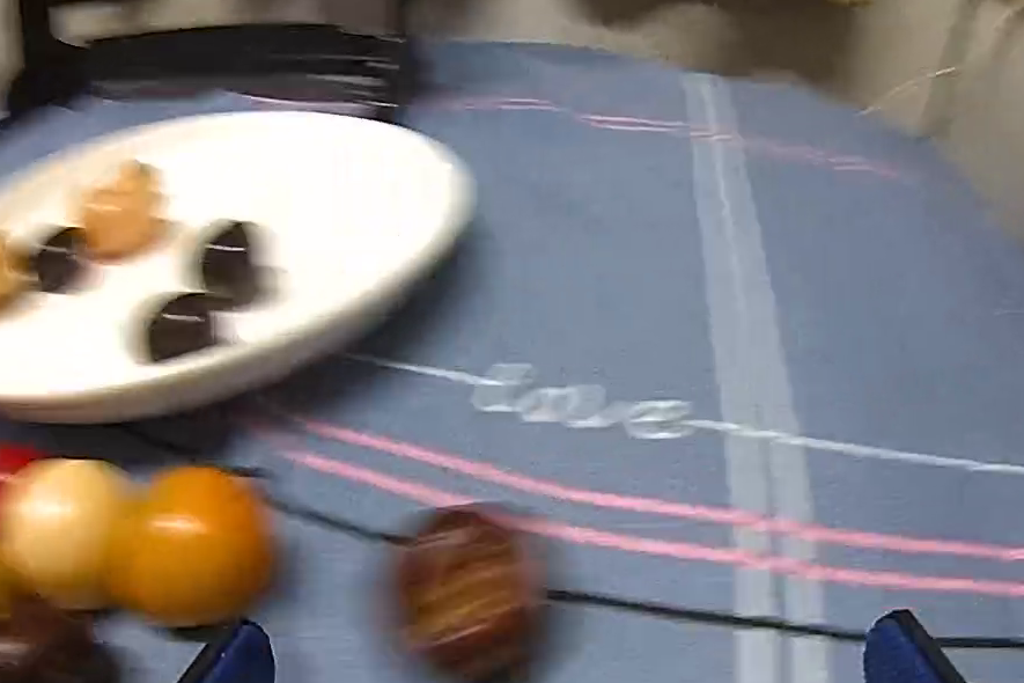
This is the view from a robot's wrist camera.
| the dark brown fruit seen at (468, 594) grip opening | 3.5 centimetres |
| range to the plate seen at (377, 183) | 31.5 centimetres |
